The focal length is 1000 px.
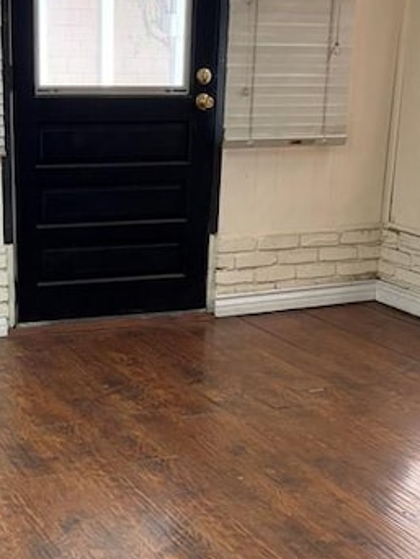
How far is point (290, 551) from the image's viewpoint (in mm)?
2739

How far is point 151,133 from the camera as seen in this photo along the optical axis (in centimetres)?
485

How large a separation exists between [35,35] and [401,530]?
2770 mm

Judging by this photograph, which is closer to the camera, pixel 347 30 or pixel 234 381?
pixel 234 381

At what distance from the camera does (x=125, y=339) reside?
4654 millimetres

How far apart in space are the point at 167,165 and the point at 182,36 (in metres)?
0.59

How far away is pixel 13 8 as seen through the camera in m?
4.47

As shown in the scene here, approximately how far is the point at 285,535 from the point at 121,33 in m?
2.71

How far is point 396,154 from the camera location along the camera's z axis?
5.45 m

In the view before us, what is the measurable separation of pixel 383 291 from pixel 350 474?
240 centimetres

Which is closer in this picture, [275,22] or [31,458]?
[31,458]

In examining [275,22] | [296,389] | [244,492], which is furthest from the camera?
[275,22]

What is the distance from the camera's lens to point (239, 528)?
2.86 meters

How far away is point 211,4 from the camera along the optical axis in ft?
16.0

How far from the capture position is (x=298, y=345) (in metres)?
4.72

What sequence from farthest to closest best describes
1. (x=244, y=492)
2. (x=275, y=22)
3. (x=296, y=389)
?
1. (x=275, y=22)
2. (x=296, y=389)
3. (x=244, y=492)

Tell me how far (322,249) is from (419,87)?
0.92 metres

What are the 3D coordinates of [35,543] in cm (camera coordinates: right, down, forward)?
(-49, 74, 270)

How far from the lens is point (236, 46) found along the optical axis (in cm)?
492

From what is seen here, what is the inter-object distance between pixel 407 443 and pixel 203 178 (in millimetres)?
1929

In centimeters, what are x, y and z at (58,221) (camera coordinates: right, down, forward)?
(-71, -27, 472)

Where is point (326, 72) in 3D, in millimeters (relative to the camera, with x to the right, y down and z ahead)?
(564, -1003, 5177)

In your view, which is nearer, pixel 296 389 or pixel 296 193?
pixel 296 389
